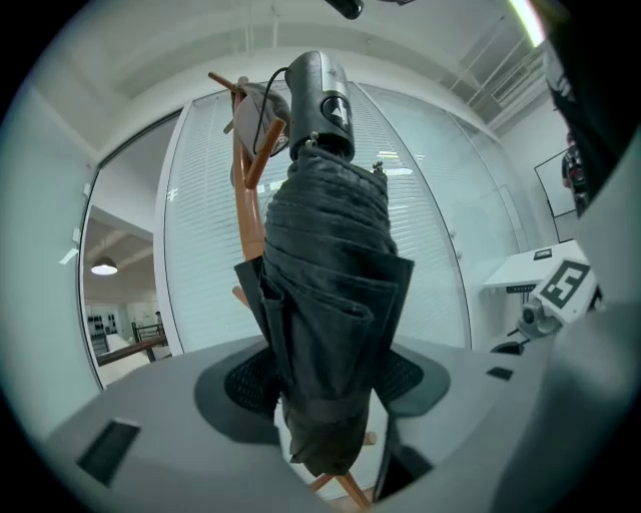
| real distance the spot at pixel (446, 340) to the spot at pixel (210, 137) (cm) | 130.7 |
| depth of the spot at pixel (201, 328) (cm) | 35.6 |
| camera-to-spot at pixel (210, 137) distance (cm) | 47.6 |
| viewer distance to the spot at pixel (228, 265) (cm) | 40.8 |
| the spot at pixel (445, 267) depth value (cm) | 50.1 |
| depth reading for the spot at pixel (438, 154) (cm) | 62.8 |
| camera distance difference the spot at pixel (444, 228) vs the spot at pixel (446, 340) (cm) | 8.0 |
